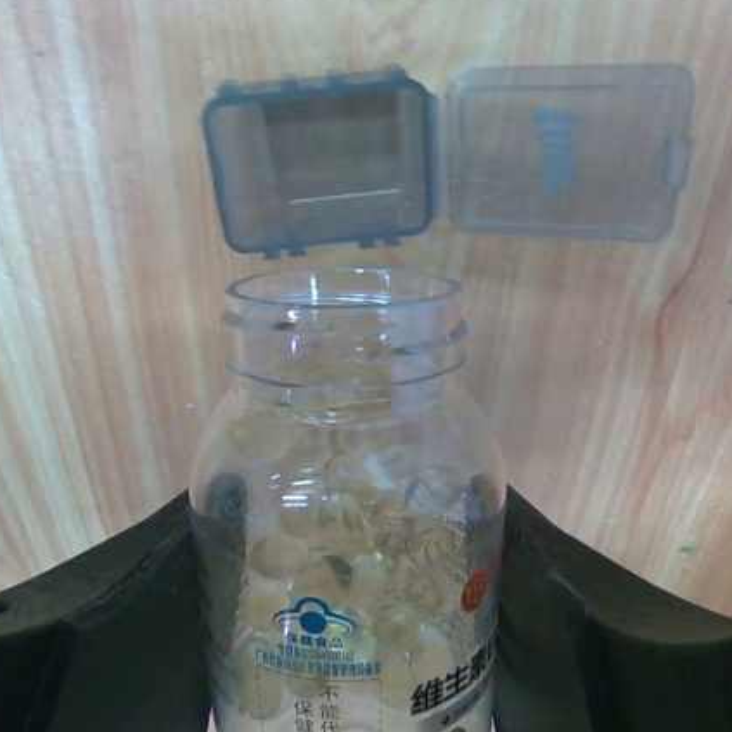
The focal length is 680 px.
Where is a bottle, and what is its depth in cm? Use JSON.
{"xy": [350, 485], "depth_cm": 9.3}
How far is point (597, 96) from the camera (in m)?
0.136
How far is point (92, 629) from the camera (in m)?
0.072
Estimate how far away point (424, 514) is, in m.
0.094
